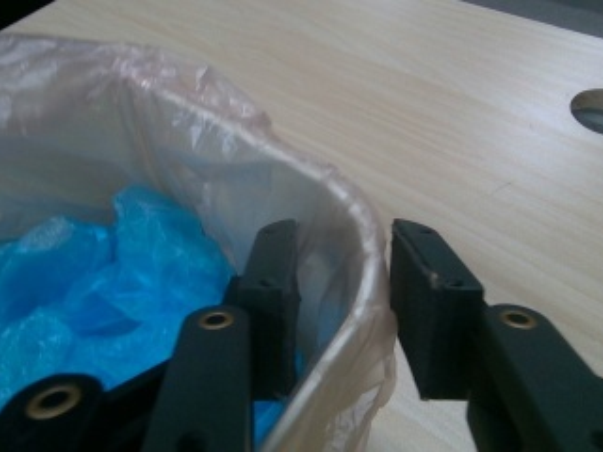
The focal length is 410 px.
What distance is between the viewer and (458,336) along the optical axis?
0.241ft

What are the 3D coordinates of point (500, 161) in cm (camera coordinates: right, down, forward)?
(13.2, -4.3, 27.0)

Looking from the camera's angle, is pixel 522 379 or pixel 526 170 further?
pixel 526 170

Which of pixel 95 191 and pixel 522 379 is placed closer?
pixel 522 379

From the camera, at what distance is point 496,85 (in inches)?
12.21

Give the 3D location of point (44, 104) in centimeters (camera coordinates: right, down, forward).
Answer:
(-8.0, -3.8, 12.8)

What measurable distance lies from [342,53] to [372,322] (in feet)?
1.099

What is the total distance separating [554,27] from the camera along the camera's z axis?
1.125 ft

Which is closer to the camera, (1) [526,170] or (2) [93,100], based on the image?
(2) [93,100]

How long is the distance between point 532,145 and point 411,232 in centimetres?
23.1

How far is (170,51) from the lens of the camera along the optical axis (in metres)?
0.385

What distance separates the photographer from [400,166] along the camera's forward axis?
0.906 feet

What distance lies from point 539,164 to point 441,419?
175mm

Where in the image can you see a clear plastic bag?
(49, 96)

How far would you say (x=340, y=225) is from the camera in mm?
74

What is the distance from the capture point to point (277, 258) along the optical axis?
7.7cm

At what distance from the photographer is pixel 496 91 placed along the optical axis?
1.006 feet

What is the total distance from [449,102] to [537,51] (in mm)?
97
